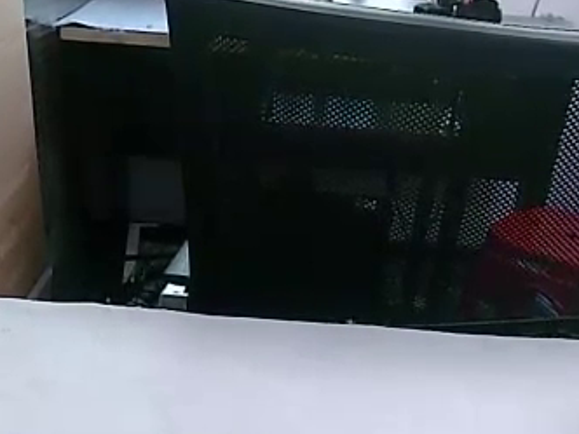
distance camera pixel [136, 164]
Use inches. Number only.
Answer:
80.6
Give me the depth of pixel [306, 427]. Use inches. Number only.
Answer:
18.1
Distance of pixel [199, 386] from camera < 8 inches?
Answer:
No
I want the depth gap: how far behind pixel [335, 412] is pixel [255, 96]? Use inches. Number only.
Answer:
9.8
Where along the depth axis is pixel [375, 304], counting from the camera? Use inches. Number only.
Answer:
32.0
